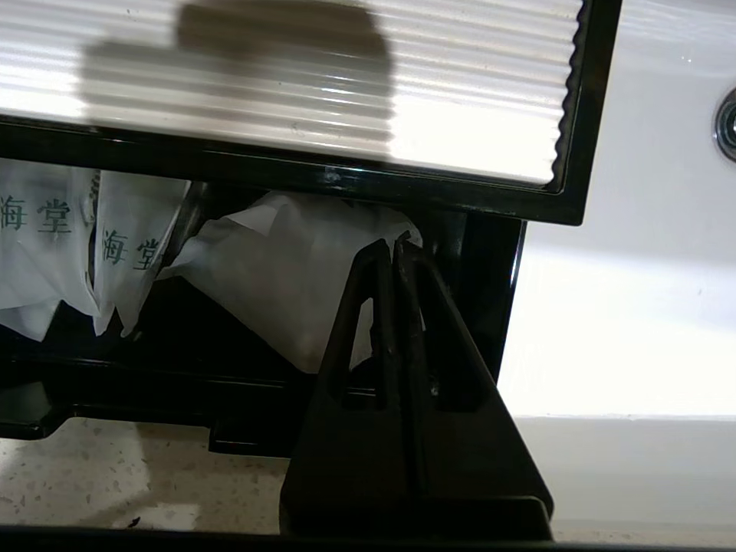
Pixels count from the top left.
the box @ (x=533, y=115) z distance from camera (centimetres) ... 12.7
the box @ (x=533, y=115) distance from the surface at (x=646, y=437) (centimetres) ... 28.7
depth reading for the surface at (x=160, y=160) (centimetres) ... 11.3
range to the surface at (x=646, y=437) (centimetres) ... 33.0
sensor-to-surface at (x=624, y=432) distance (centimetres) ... 33.4
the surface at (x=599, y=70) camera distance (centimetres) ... 12.5
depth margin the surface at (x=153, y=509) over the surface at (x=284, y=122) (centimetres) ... 7.6
